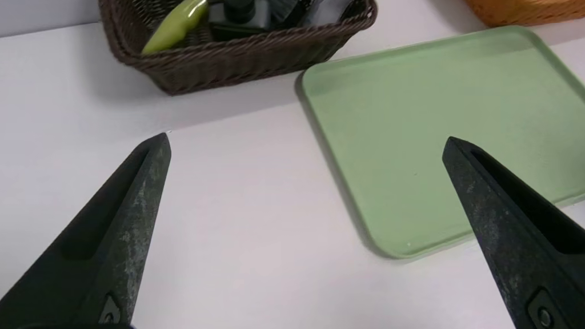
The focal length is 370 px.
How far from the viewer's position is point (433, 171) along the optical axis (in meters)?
0.434

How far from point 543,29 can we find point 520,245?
641mm

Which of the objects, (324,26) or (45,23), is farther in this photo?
(45,23)

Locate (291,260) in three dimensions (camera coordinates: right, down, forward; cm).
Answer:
(-0.2, 9.6, 37.2)

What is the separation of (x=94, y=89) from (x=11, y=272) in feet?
0.744

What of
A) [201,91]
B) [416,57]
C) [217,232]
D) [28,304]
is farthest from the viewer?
[416,57]

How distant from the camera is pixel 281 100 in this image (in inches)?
18.46

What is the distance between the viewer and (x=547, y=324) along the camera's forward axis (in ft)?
0.261

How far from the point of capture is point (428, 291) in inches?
14.53

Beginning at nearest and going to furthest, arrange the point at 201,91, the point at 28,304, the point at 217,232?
the point at 28,304, the point at 217,232, the point at 201,91

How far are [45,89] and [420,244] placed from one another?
1.573ft

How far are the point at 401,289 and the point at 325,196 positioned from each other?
4.77 inches

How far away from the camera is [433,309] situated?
361mm

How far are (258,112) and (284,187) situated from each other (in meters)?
0.107

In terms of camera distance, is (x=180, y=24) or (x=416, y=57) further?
(x=416, y=57)

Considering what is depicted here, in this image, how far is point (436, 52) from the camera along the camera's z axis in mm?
531

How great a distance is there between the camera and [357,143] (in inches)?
17.46

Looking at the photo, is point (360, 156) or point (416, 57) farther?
point (416, 57)

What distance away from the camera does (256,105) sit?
1.514 ft

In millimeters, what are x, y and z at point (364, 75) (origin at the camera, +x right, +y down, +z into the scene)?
(96, -120, 497)

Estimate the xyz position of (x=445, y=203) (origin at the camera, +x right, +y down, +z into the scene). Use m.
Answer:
(0.170, 0.043, 0.415)

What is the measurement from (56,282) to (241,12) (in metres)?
0.345

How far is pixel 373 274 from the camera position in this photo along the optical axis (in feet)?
1.222
